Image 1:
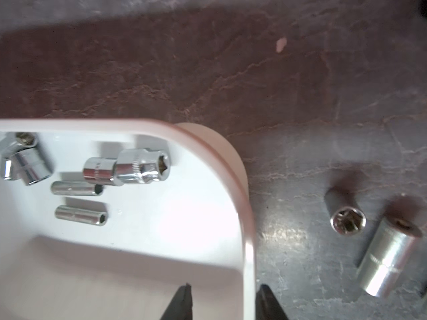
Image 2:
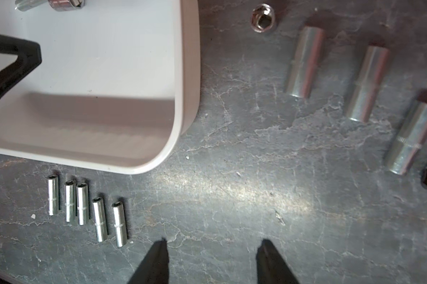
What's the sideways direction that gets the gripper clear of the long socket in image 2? right
